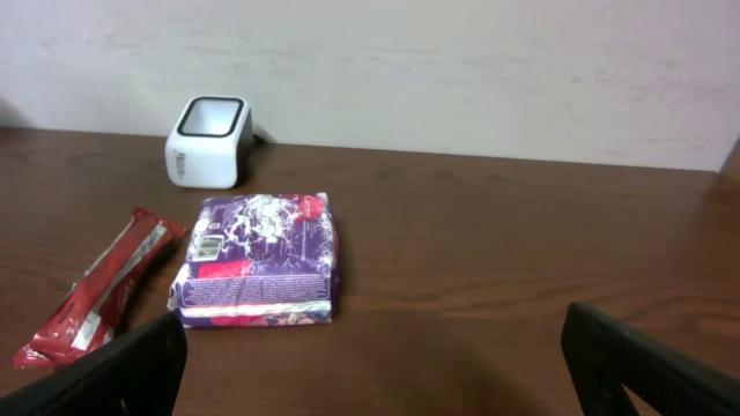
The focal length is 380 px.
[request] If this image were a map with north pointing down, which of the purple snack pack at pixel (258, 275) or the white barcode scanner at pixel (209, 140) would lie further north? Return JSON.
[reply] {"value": "the purple snack pack"}
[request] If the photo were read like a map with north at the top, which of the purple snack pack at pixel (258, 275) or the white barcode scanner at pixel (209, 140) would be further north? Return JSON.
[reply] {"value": "the white barcode scanner"}
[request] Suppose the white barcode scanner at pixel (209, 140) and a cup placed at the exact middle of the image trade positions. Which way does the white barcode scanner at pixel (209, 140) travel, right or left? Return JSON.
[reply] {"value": "right"}
